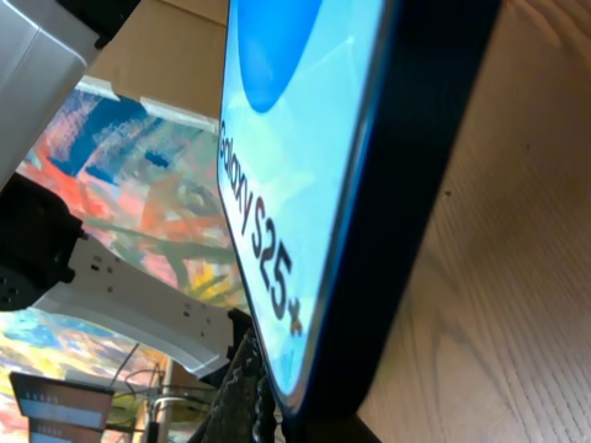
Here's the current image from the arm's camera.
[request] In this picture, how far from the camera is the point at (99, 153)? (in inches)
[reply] 37.8
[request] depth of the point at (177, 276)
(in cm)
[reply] 131.4
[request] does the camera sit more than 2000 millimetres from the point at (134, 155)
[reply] No.
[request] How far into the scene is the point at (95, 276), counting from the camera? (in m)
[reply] 0.353
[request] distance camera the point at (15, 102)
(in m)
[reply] 0.200
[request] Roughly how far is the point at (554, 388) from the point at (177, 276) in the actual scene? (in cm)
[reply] 118.3
